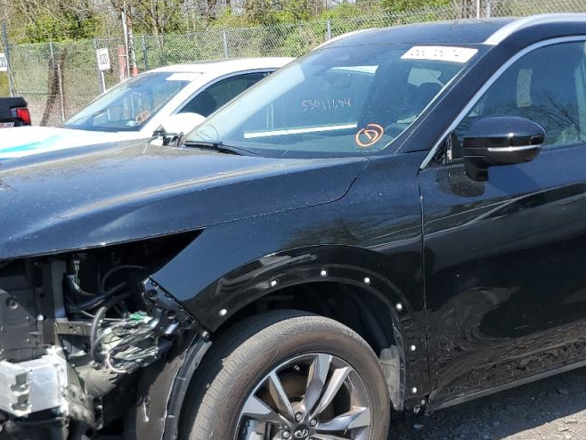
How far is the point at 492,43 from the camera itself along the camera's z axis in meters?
3.97

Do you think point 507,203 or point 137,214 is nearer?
point 137,214

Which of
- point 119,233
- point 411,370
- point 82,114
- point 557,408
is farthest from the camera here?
point 82,114

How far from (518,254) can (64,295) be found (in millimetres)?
1814

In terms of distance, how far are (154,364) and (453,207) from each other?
1328mm

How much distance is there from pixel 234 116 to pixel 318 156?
102 cm

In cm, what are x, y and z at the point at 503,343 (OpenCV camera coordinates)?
(89, 52, 382)

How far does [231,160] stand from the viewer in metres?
3.76

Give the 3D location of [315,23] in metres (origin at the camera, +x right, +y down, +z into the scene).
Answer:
(0.42, -3.49, 16.74)

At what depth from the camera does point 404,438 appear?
425 centimetres

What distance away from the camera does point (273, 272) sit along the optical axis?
126 inches

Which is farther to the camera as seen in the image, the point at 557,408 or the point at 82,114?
the point at 82,114

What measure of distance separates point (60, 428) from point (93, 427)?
0.53 feet

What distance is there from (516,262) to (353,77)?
1.17 meters

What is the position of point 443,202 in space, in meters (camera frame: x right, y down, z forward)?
(0.59, -0.07, 3.59)

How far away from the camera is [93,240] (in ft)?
9.88

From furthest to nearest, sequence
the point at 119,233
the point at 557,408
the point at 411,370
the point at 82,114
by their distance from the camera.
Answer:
1. the point at 82,114
2. the point at 557,408
3. the point at 411,370
4. the point at 119,233

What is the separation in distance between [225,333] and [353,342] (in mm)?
489

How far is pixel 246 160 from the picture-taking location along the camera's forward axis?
12.3 feet

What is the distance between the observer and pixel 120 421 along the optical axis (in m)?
3.26

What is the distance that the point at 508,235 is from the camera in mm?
3731

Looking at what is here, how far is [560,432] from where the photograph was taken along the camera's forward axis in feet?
13.9

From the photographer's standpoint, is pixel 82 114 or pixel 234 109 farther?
pixel 82 114
